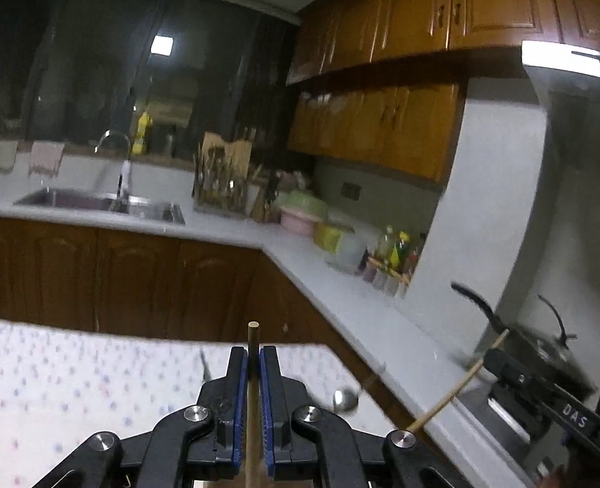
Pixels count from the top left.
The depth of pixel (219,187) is 152.5 cm.
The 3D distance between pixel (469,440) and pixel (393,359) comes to 27.8 cm.
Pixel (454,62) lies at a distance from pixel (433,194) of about 59.2 cm.
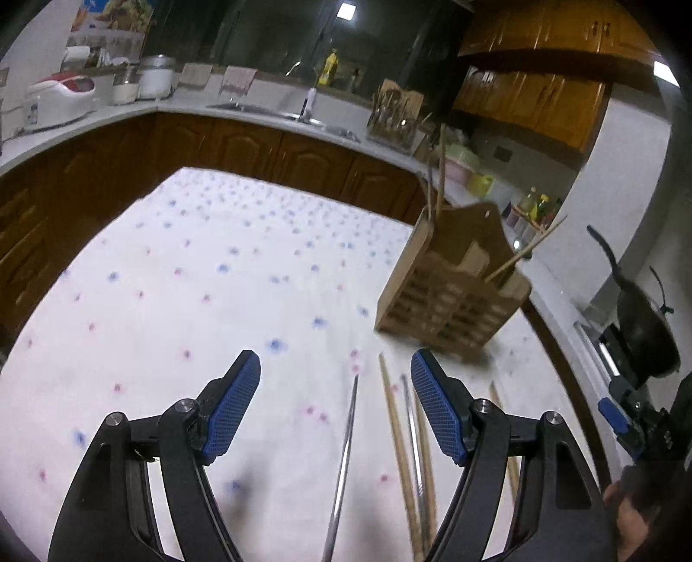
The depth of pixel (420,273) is 25.3 cm.
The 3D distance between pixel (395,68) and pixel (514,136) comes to 91.5 cm.
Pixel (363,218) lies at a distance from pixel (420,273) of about 32.3 cm.
